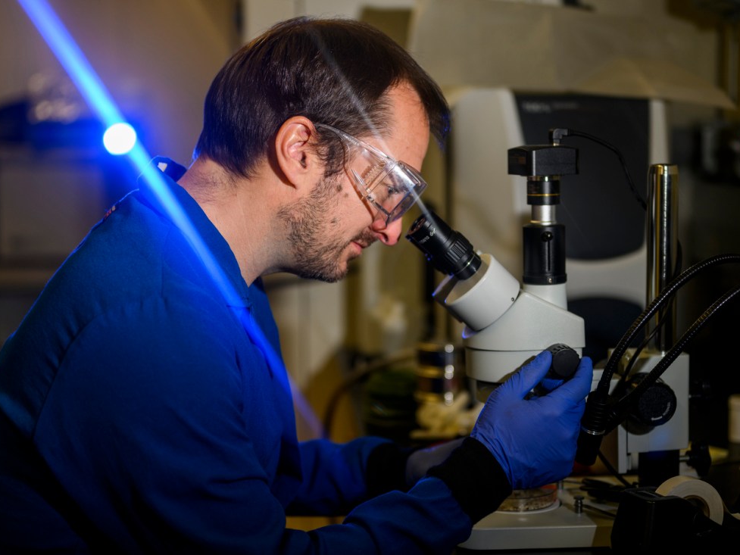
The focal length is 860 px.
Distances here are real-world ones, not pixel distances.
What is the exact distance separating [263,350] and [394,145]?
345mm

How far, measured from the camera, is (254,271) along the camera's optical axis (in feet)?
3.98

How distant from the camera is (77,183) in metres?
3.80

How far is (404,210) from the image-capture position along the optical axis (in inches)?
47.3

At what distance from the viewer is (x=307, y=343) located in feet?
9.69

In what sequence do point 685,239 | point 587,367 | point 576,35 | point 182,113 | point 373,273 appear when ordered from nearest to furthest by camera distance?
point 587,367 → point 685,239 → point 576,35 → point 373,273 → point 182,113

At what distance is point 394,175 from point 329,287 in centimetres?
176

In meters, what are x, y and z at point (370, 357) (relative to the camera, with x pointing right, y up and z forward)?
(0.00, -0.23, 2.48)

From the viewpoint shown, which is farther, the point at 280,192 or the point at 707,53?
the point at 707,53

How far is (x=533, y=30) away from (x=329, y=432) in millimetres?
1233

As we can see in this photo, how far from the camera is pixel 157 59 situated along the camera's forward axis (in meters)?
3.65

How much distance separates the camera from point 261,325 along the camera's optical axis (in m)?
1.35

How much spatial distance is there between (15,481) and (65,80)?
3.06 m

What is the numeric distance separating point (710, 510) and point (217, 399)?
0.57m

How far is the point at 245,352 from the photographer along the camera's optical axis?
1.04m

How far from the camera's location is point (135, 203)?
1070 millimetres

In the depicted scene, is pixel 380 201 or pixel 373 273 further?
pixel 373 273

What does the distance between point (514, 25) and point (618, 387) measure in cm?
111

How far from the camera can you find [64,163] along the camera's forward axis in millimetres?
3748

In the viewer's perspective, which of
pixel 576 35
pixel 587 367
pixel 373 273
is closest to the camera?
pixel 587 367

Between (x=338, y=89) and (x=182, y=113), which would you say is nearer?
(x=338, y=89)

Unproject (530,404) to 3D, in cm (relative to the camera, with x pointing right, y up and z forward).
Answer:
(19, -15, 104)

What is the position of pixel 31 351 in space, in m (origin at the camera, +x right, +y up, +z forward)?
(-0.38, -0.08, 0.98)
